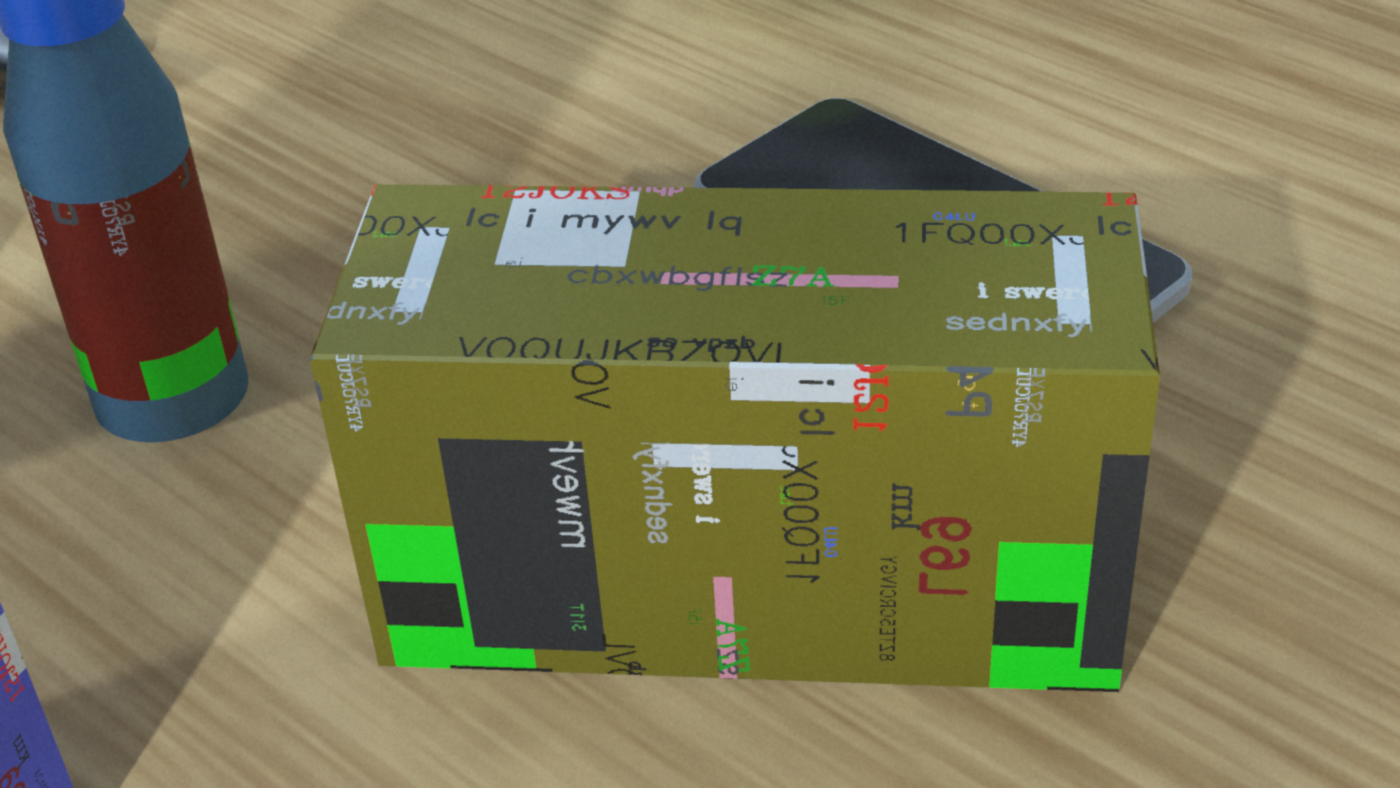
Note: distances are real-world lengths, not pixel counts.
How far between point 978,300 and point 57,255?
24.1 centimetres

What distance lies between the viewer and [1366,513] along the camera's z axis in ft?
1.659

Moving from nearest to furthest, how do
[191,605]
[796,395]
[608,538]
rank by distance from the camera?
[796,395], [608,538], [191,605]

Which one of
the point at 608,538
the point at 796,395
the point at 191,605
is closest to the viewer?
the point at 796,395

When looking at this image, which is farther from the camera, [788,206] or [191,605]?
[191,605]

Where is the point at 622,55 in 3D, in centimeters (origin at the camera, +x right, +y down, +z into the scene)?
(-2.7, -11.7, 69.5)

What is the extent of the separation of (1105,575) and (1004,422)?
0.164 ft

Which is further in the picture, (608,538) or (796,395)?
(608,538)

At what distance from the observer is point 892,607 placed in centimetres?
45.2

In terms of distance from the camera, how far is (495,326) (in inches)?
16.68

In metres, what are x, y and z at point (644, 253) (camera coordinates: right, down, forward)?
(-0.012, -0.031, 0.441)

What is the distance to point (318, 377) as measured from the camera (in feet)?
1.387

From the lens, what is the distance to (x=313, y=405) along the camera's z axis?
55.8 cm

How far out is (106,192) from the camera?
1.630 feet

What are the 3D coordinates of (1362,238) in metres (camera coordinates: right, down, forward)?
(0.197, -0.046, 0.594)

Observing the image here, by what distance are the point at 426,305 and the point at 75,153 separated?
0.385ft

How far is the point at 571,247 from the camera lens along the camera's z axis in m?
0.444

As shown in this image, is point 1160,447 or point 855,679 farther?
point 1160,447

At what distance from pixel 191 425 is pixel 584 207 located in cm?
15.5

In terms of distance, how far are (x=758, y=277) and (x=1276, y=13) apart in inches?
13.38

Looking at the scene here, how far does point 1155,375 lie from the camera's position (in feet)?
1.320

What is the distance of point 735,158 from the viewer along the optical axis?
2.059 feet

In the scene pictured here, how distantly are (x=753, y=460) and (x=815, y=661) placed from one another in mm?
64
